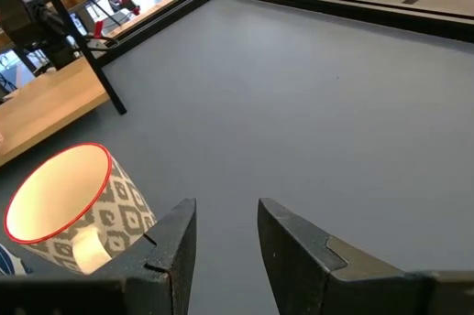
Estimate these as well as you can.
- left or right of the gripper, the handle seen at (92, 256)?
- left
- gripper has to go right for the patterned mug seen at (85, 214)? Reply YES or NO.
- NO
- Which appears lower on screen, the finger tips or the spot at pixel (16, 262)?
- the spot at pixel (16, 262)
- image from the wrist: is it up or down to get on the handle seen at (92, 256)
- down
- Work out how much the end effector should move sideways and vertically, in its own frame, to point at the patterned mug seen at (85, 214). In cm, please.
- 8.3 cm to the left and 3.3 cm down
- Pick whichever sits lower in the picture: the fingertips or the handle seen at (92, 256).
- the handle seen at (92, 256)
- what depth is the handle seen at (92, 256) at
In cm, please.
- about 17.5 cm
